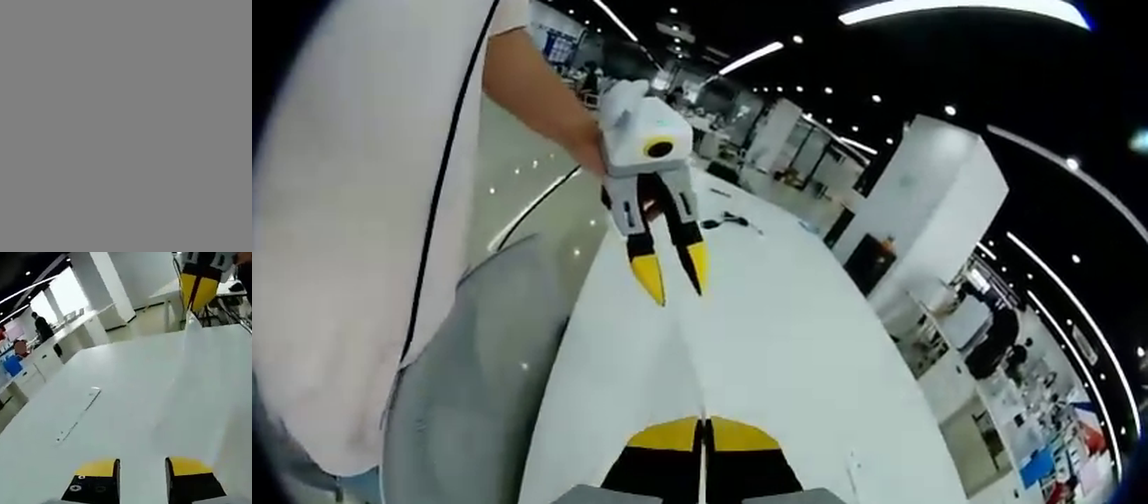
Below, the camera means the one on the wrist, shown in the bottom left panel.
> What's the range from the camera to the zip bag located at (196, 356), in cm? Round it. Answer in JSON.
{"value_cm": 61}
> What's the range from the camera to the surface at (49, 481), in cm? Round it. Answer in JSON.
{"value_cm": 42}
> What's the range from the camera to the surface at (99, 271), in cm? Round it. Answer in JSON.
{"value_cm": 370}
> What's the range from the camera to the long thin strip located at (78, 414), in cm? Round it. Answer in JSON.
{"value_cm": 64}
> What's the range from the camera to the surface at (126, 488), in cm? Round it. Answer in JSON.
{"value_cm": 33}
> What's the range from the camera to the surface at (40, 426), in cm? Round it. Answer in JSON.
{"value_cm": 69}
